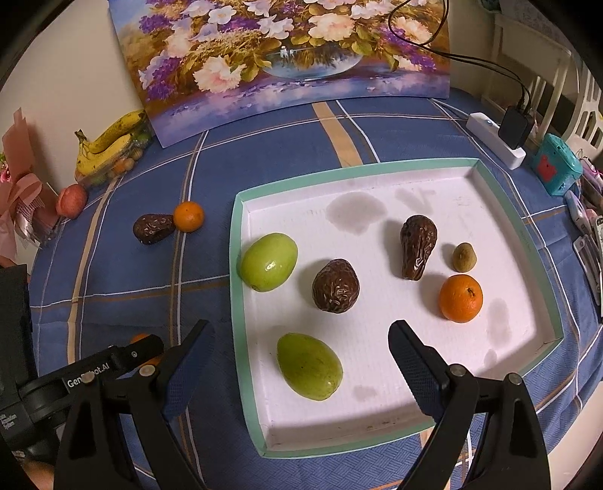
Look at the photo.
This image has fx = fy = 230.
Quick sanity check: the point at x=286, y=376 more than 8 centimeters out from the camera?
yes
